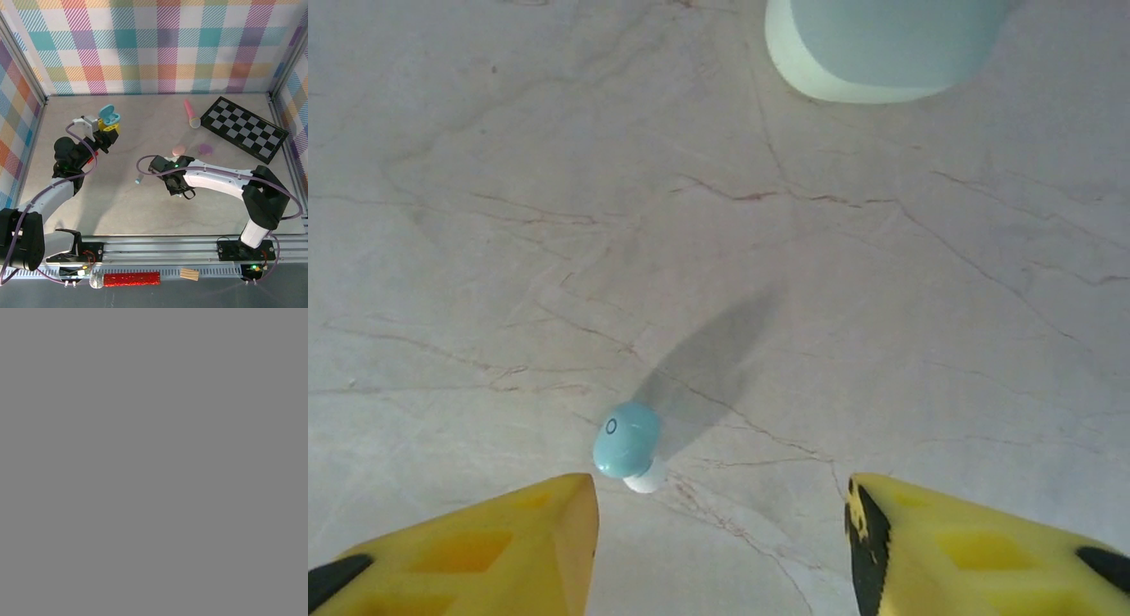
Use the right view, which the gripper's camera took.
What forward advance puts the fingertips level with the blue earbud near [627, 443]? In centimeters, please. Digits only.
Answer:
3.7
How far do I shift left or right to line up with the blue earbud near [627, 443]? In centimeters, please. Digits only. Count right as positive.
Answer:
-2.4
